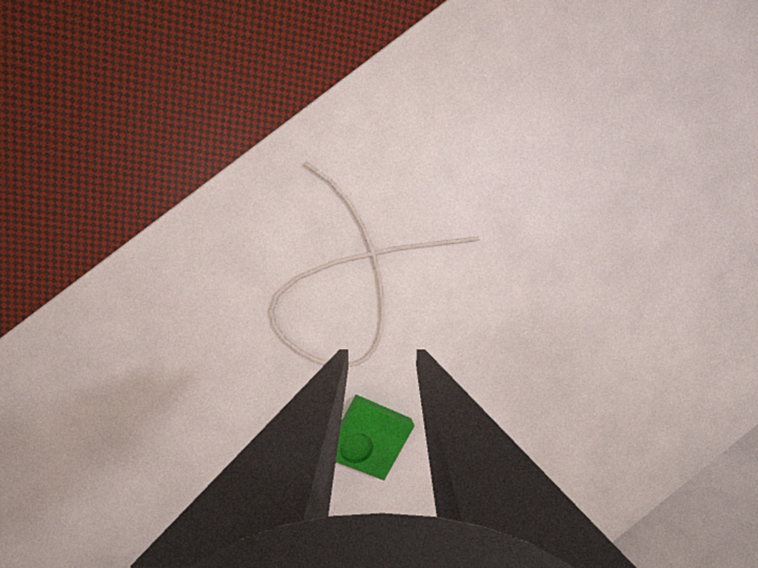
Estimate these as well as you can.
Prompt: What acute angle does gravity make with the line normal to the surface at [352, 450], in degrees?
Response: 0

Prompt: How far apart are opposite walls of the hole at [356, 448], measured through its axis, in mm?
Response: 37

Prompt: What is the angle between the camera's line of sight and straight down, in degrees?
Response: 12

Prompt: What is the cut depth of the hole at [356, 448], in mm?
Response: 7

